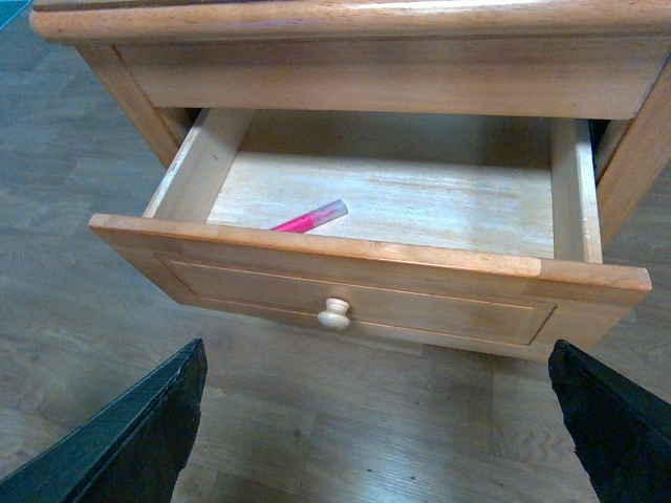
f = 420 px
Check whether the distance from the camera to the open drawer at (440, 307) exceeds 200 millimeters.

Yes.

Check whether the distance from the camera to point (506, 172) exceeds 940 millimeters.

No.

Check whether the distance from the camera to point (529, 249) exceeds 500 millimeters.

No.

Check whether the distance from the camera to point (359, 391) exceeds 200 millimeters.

Yes.

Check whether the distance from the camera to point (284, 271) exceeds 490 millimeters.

No.

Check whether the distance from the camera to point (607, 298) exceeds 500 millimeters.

No.

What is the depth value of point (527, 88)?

Roughly 269 millimeters.

